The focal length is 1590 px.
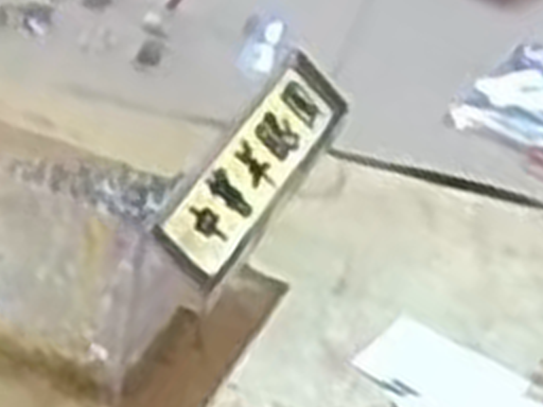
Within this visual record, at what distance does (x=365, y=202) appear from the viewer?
1.922 feet

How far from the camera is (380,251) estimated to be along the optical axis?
0.561m

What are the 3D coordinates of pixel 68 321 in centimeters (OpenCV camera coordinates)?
(-6.2, 3.6, 48.4)

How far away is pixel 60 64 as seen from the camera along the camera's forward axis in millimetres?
629

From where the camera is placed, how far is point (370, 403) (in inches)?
19.51

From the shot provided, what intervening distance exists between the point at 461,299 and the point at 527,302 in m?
0.024

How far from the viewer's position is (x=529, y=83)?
2.158 ft

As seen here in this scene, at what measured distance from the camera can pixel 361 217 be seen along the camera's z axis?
1.896 feet

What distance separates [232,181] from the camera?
48.0cm

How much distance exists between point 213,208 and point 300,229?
10.7cm

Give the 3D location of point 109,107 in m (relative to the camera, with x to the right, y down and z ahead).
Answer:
(-0.062, -0.037, 0.605)

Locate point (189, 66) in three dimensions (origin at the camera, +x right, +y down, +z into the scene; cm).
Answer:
(-3.3, -5.6, 64.4)

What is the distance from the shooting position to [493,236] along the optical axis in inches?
22.89

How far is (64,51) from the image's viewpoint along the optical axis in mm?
643
